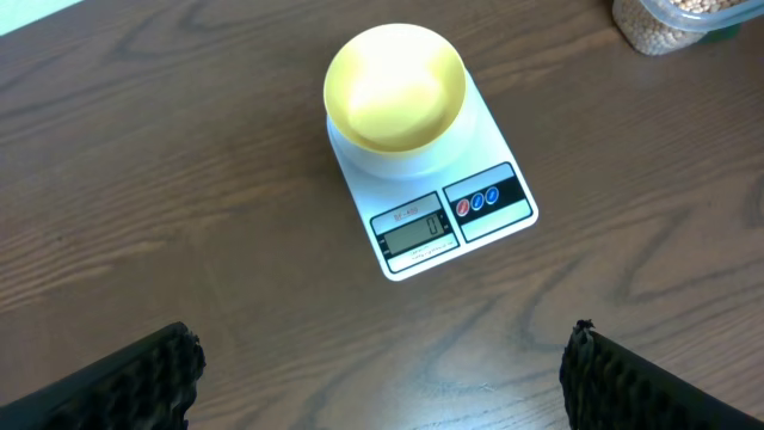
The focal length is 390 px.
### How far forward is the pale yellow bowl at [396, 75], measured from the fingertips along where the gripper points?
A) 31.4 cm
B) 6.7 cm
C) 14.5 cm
A

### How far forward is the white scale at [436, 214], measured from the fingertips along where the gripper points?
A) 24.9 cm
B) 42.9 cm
A

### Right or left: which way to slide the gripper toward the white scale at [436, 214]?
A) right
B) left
A

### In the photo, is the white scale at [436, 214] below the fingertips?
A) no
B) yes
A

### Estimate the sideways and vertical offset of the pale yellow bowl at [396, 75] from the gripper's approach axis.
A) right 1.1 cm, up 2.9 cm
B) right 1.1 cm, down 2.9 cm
A

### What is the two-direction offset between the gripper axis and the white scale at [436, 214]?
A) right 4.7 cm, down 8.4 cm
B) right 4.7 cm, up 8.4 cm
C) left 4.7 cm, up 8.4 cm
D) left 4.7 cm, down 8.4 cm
A

